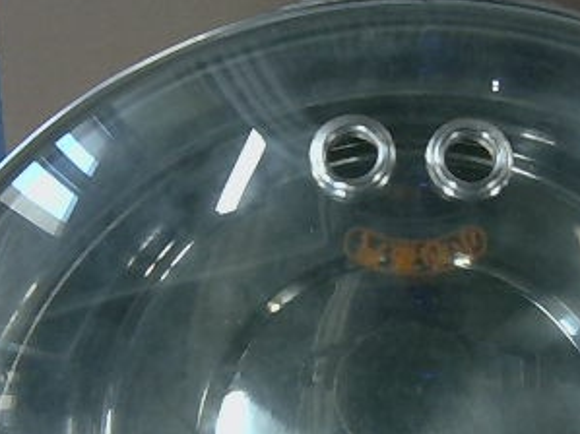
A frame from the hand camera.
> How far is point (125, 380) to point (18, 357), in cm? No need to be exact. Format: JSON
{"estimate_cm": 4}
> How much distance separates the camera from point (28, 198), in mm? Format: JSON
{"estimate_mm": 190}
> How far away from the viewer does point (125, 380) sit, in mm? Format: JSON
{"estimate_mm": 248}
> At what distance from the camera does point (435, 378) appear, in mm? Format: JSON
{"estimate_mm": 278}
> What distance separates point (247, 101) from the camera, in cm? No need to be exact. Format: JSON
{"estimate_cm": 20}
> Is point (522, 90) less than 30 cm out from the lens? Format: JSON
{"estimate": true}
